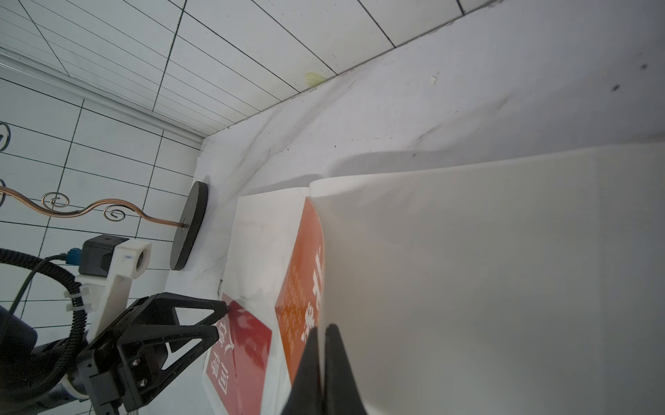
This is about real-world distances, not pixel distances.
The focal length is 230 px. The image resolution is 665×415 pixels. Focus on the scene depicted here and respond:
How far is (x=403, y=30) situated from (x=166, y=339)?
1.089 feet

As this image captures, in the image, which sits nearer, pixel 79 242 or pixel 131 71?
pixel 131 71

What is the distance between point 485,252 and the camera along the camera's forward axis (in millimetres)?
107

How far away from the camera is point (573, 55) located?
0.105m

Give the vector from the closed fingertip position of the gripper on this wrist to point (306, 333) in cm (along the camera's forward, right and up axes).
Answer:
(5.1, -1.1, -2.3)

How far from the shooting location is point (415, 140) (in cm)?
15.6

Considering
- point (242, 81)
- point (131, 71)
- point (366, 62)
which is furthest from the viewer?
point (131, 71)

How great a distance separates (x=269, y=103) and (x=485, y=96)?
0.330 metres

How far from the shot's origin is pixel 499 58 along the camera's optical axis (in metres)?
0.128

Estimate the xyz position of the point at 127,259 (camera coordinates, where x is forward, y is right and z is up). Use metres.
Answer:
(0.226, -0.190, -0.048)

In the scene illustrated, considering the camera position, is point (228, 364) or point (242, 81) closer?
point (228, 364)

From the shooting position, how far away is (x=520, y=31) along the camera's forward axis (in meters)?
0.124

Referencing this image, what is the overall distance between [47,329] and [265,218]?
0.722 metres

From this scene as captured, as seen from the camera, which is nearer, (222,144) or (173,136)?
(222,144)

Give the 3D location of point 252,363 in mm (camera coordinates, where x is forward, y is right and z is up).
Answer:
(226, -69, -142)

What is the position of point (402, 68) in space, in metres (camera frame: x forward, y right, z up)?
(0.181, 0.062, 0.101)

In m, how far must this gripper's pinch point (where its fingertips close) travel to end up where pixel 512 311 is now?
0.078

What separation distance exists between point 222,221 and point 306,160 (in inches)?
9.43

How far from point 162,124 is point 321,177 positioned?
0.674 m

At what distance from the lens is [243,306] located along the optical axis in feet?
0.881

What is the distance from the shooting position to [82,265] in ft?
0.714

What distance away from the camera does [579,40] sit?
104 millimetres

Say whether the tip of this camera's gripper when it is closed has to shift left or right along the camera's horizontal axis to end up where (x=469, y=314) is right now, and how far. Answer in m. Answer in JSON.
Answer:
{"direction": "right", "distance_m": 0.065}

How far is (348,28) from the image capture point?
202 mm

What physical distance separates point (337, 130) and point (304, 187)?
2.36 inches

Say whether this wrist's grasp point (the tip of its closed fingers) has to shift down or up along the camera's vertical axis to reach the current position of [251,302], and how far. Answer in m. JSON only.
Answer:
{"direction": "down", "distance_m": 0.047}

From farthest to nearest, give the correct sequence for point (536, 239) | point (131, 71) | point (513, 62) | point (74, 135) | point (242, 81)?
1. point (74, 135)
2. point (131, 71)
3. point (242, 81)
4. point (513, 62)
5. point (536, 239)
